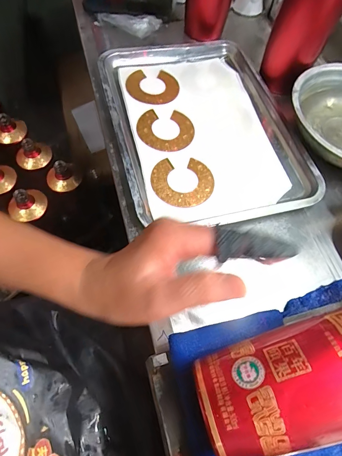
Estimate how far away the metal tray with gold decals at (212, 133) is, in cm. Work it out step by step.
Edge pixels: (126, 180), (324, 180)
True size ≈ 29.2 cm
Apparent size = 324 - 126 = 198 px
Focal length ≈ 300 px
Depth = focal length * true size / apparent size = 300 * 29.2 / 198 = 44.2 cm
